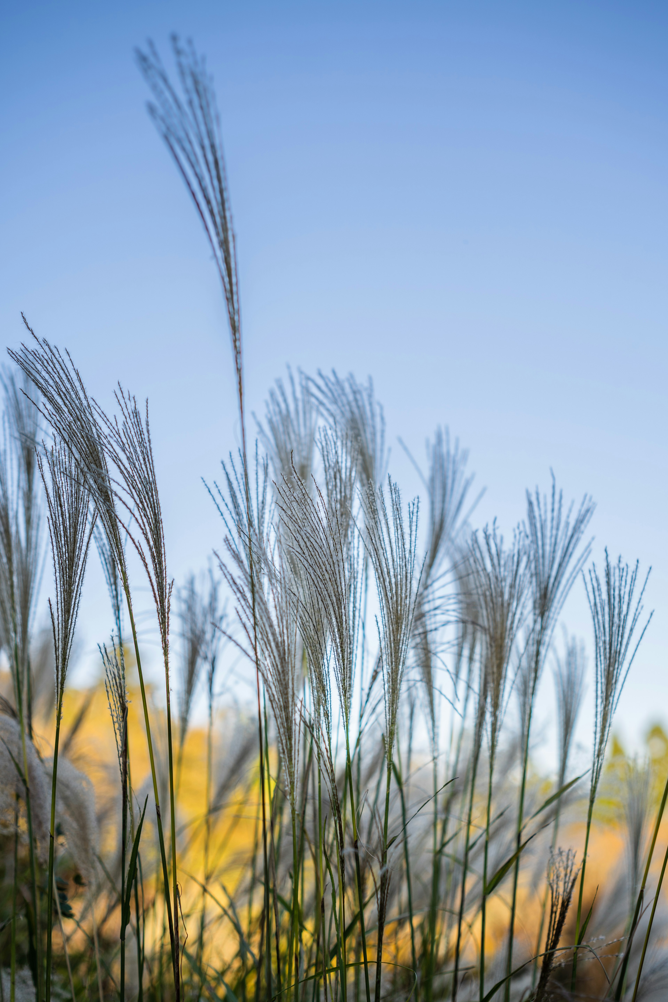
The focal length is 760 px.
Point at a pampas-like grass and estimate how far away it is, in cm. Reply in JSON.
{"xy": [105, 497], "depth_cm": 83.6}
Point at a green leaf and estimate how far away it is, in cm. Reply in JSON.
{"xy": [131, 874], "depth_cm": 83.0}
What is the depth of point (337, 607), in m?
0.831
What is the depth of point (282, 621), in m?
0.892
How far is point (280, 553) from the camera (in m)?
0.928
